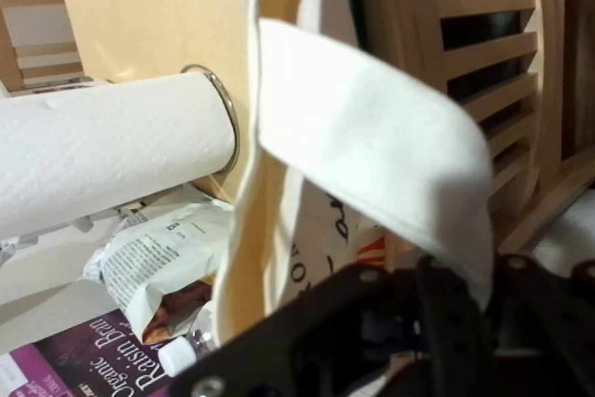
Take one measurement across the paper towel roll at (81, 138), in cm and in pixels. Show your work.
Actual size: about 13.2 cm
Opposite edges: (69, 90), (101, 210)
Apparent size = sqrt((101 - 69)^2 + (210 - 90)^2) = 124 px
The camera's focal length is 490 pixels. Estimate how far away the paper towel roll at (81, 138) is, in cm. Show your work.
Depth = focal length * actual size / apparent size = 490 * 13.2 / 124 = 52.2 cm
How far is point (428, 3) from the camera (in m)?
0.332
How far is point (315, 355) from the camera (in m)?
0.099
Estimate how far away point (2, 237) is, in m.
0.494
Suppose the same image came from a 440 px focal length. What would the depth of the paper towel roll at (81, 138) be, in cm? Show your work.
Depth = focal length * actual size / apparent size = 440 * 13.2 / 124 = 46.8 cm
